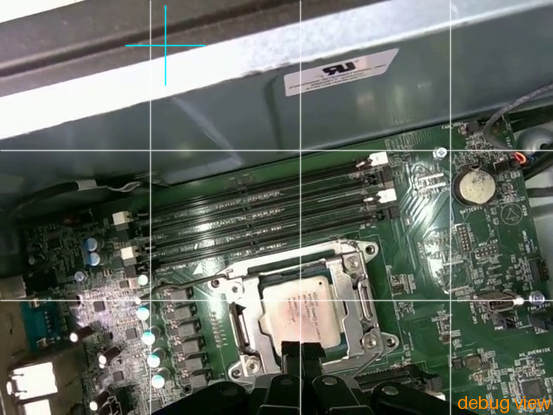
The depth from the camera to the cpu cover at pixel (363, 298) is 195 millimetres.
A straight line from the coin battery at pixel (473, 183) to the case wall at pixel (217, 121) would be 154 millimetres long.
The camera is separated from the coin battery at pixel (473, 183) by 193 millimetres.
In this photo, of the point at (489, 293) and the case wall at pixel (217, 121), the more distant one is the point at (489, 293).
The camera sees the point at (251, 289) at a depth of 198 millimetres.
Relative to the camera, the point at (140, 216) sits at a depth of 201 millimetres.
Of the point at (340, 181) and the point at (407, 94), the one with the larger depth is the point at (340, 181).
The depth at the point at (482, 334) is 198 millimetres.
